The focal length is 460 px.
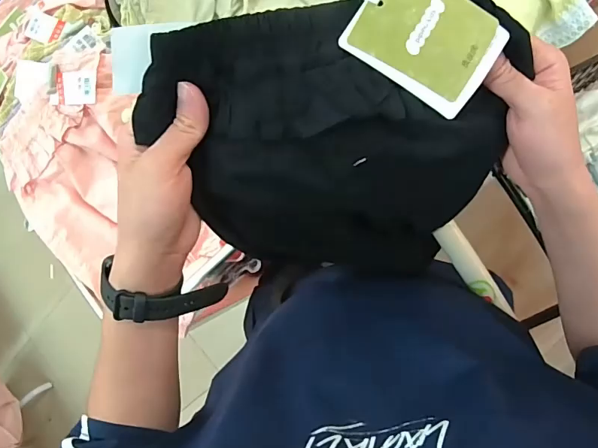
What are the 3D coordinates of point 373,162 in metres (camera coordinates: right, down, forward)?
(0.043, -0.035, 0.261)

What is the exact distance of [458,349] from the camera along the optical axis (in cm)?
33.7

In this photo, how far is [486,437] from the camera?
0.23 metres

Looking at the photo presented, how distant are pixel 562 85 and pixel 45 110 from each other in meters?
0.62

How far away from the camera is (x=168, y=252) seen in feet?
0.96

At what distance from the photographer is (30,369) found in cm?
168.1

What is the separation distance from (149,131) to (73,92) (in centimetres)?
40.0

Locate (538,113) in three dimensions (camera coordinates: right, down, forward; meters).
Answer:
(0.136, -0.066, 0.234)

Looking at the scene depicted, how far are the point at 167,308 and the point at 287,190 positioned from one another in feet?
0.39

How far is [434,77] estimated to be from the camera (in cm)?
23.0

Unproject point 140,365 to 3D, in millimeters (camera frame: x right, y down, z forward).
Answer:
(-122, 106, 326)

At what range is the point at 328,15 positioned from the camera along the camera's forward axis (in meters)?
0.23

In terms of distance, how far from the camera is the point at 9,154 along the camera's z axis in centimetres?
59.5

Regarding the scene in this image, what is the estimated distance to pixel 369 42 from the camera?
224 millimetres

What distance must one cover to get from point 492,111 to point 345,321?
0.22 metres

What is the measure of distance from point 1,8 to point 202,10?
47.1 centimetres

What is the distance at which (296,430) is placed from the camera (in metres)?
0.26
